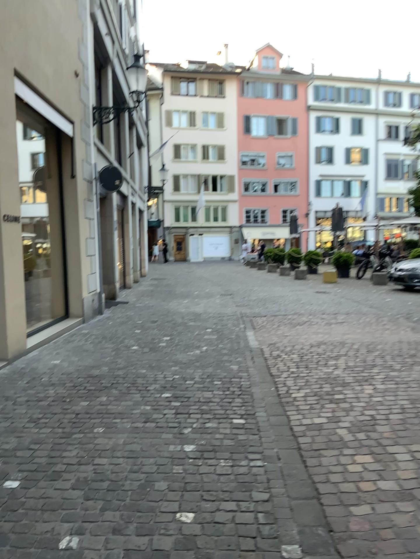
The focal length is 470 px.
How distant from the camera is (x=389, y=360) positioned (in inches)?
189

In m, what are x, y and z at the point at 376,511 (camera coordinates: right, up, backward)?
(0.82, -1.17, -2.28)

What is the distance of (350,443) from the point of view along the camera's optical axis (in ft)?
9.94

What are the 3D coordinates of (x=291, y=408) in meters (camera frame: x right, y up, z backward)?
(0.66, -1.09, -3.76)

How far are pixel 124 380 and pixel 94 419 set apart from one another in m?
1.00

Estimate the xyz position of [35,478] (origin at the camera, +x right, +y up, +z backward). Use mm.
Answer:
(-988, -1164, -2639)

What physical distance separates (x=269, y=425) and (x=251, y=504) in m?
1.06

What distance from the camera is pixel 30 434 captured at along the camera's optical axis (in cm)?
325

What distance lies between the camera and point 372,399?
3.82 metres

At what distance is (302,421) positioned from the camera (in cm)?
346

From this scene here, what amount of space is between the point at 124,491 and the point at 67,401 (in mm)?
1590

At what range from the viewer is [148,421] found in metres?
3.49

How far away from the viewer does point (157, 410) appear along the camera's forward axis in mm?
3732

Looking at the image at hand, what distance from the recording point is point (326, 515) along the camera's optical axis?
89.4 inches

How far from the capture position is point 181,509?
7.68 feet
